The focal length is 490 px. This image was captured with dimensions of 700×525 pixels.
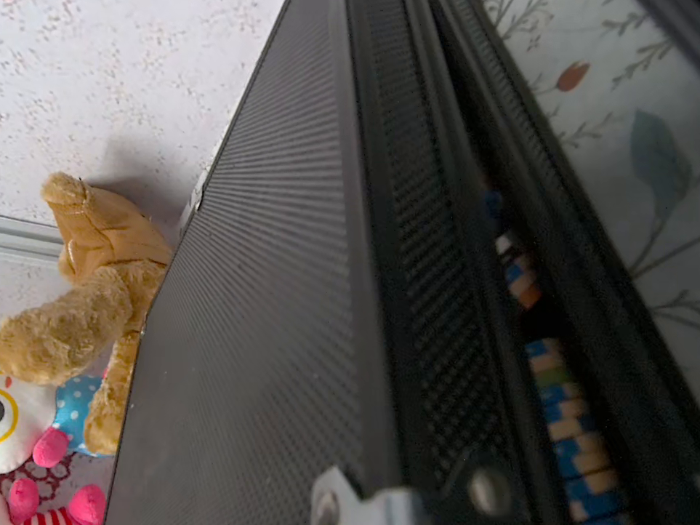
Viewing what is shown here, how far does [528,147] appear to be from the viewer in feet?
0.459

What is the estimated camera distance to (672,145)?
133 mm

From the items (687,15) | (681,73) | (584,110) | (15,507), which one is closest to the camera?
(687,15)

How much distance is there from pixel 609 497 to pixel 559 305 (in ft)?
0.124

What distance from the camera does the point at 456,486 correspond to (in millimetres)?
66

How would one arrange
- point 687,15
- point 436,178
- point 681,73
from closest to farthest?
point 687,15
point 436,178
point 681,73

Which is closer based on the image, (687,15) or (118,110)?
(687,15)

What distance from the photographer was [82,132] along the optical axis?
498mm

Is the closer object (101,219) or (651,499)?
(651,499)

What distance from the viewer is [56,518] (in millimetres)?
447

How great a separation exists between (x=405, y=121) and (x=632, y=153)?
0.215 ft

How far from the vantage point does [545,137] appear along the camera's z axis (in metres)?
0.151

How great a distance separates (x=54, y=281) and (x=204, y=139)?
0.294 metres

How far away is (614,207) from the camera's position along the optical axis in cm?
14.1

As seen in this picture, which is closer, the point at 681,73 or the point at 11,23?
the point at 681,73

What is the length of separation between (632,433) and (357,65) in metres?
0.094

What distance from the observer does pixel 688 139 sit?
130 millimetres

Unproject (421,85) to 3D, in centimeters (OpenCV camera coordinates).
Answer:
(1.7, -4.2, 13.1)

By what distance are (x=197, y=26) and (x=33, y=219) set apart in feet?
1.138

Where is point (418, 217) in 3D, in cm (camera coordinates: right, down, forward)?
(1.3, -0.8, 9.9)

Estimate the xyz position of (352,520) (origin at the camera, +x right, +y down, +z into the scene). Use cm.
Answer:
(0.0, 3.4, 6.6)

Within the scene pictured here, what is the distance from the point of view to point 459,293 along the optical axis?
0.092 meters

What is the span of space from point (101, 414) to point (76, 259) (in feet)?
0.527
